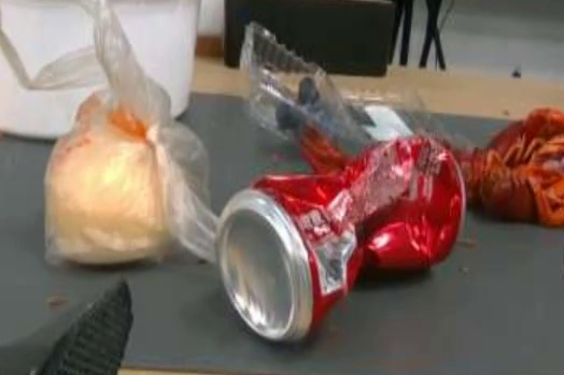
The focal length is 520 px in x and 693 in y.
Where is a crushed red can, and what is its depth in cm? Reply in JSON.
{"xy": [299, 236], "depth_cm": 21.5}
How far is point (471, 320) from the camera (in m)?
0.268
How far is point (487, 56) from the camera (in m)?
2.788
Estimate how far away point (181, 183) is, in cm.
28.1
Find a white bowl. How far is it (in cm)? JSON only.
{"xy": [156, 5], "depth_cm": 39.8}
